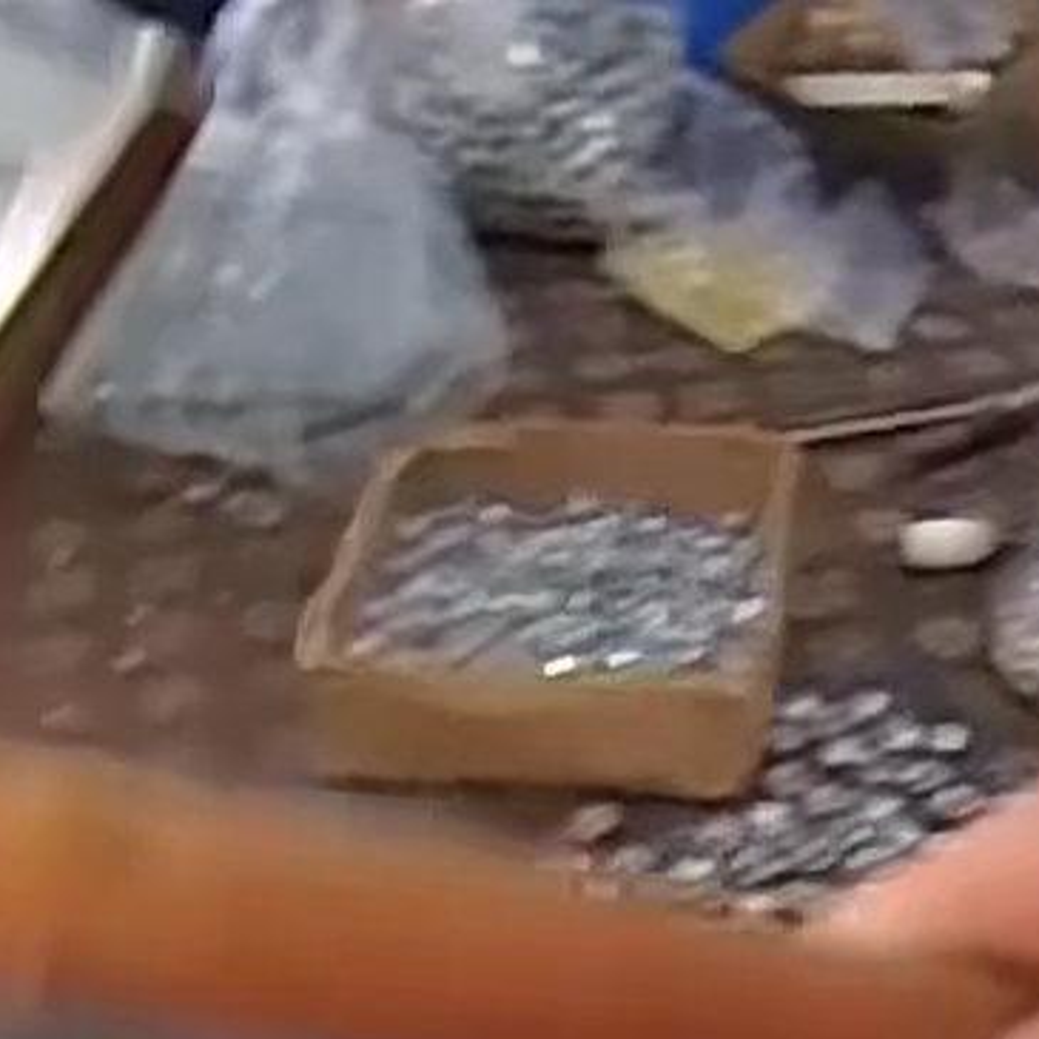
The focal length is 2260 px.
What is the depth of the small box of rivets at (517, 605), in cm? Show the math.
Opposite edges: (298, 617), (786, 614)
Real span: about 14.6 cm
Span in pixels = sqrt((786 - 298)^2 + (617 - 614)^2) = 488 px
Depth = focal length * real span / span in pixels = 2260 * 14.6 / 488 = 67.6 cm
